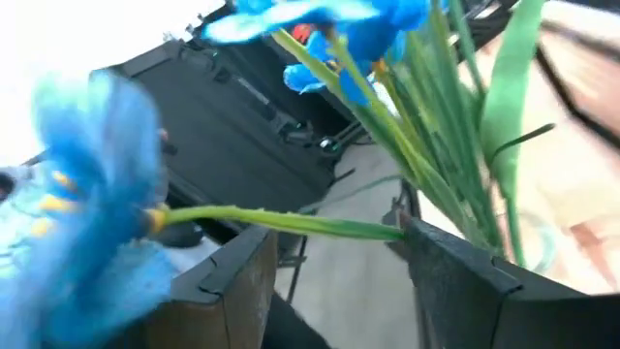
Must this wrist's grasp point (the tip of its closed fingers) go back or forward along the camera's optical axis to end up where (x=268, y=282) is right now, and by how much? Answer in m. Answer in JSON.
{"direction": "back", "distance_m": 0.018}

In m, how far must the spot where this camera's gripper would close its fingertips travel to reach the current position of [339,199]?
2.442

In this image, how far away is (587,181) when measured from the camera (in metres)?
0.287

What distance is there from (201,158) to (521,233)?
219.7 centimetres

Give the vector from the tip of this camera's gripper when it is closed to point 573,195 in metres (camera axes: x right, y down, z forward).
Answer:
(0.230, 0.001, 0.179)

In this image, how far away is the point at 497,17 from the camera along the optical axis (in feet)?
1.980

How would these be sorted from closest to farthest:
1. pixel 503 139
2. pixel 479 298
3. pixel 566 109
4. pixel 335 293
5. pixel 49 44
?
1. pixel 479 298
2. pixel 503 139
3. pixel 566 109
4. pixel 335 293
5. pixel 49 44

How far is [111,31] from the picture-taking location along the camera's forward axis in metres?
2.208

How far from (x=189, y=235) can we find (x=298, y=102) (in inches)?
93.13

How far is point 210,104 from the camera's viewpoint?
2349 mm

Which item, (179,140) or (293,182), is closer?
(179,140)

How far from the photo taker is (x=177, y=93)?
7.283 ft

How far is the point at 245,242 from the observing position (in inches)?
3.28

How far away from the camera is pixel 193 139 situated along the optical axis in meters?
2.219

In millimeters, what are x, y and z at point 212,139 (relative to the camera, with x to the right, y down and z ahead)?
(-765, -258, 2301)

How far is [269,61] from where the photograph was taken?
9.003 feet

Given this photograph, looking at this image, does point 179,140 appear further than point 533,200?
Yes

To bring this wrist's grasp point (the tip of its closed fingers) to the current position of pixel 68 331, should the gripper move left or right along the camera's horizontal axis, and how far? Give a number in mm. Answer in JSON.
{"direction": "left", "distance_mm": 39}

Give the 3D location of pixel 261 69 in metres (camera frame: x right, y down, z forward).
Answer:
(-0.480, -0.909, 2.707)

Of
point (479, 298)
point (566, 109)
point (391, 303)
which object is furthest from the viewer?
point (391, 303)

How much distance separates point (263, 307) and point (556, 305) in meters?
0.066

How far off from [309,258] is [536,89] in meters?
2.000

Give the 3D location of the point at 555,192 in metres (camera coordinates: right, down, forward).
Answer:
(0.235, 0.018, 0.304)

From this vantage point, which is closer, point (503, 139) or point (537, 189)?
point (503, 139)

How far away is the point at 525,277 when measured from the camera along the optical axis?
6.4 cm

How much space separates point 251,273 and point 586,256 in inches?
11.57

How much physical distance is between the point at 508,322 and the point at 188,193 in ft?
7.707
